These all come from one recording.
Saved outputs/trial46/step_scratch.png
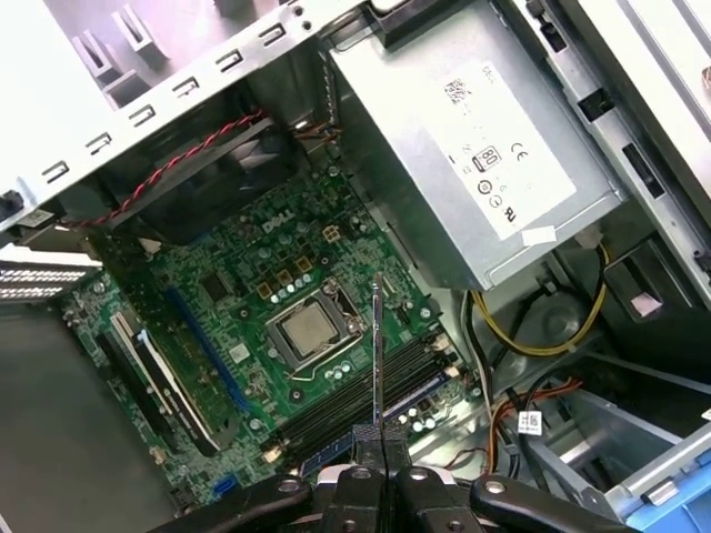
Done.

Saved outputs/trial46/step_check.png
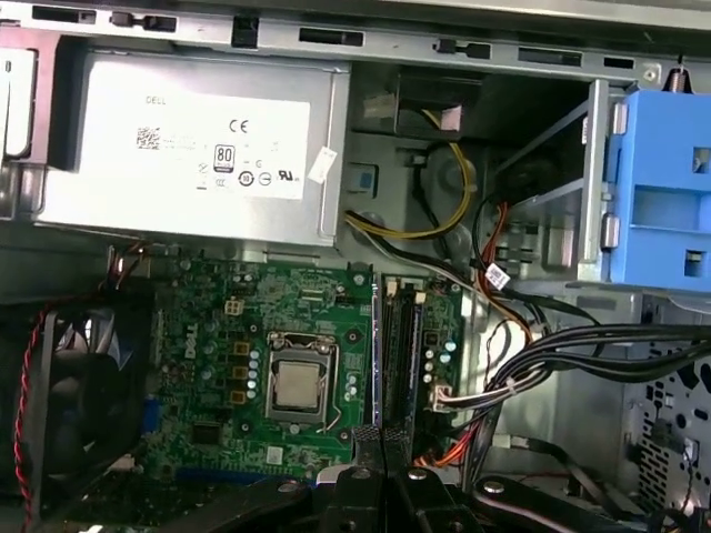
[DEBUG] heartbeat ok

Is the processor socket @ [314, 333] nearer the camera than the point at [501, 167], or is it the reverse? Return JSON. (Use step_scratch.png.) {"value": "point at [501, 167]"}
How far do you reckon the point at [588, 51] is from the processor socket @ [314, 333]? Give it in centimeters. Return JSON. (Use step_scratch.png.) {"value_cm": 24}
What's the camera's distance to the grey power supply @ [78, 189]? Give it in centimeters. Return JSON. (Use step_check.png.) {"value_cm": 19}
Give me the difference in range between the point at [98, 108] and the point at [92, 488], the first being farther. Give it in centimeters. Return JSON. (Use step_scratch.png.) {"value_cm": 8}
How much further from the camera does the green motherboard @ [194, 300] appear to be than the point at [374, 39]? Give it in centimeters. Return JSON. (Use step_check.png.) {"value_cm": 15}
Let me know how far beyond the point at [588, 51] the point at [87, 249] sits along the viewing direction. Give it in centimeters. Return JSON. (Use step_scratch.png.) {"value_cm": 8}
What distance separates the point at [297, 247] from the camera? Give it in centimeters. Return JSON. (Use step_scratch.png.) {"value_cm": 34}
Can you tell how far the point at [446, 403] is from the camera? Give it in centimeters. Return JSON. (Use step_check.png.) {"value_cm": 30}
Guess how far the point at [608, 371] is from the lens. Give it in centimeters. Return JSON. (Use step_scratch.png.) {"value_cm": 30}
